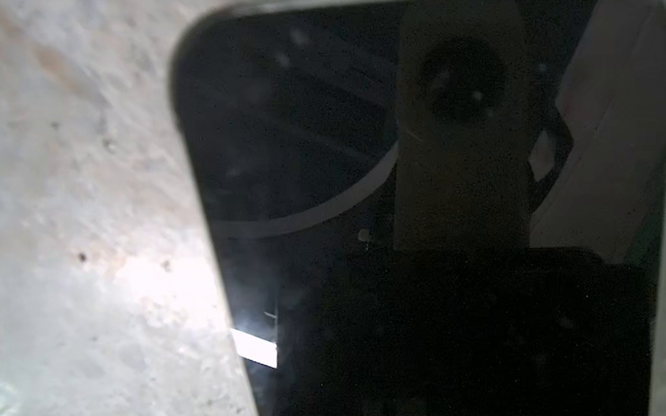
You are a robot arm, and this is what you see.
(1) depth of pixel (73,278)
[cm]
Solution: Its depth is about 9.6 cm.
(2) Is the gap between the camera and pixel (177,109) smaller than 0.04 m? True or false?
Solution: false
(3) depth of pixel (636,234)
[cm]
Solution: About 6.2 cm from the camera.
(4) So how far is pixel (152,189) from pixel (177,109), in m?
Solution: Close to 0.014 m.
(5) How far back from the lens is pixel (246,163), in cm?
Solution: It's 7.8 cm away.
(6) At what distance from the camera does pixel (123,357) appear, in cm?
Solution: I'd estimate 9.9 cm.
